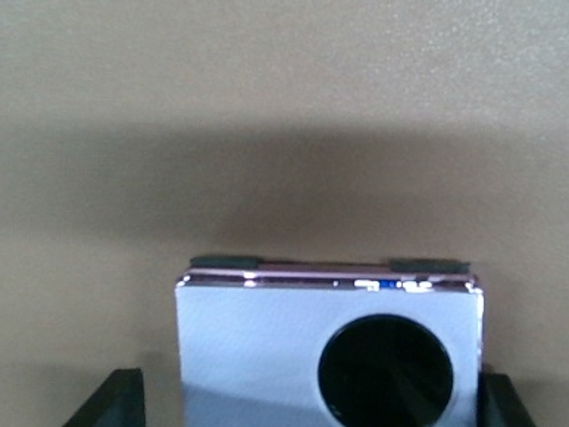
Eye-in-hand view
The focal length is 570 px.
Input: How far off is the pale lilac-white flip phone near (263, 413) from whoever took this picture (centimeters)?
Output: About 14.6 cm.
Input: Not the pixel distance, the real one: how far is the pale lilac-white flip phone near (263, 413) from pixel (335, 417) (centimeters)?
Output: About 1.8 cm.
Input: Can you tell how far pixel (335, 417) is from the camera (centimeters)?
Output: About 14.1 cm.
Input: What distance is pixel (328, 249) from the camera at (centimeters)?
Output: About 15.2 cm.
Input: Depth to pixel (294, 215), please. (Unit: centimeters)
Output: About 15.2 cm.
Input: For this image, determine the depth of pixel (337, 379). (Unit: centimeters)
Output: About 14.0 cm.
Input: What depth would a depth sensor at the camera report for pixel (315, 78) (centimeters)?
Output: About 14.4 cm.
Input: Find the depth of pixel (455, 326). (Unit: centimeters)
Output: About 13.2 cm.
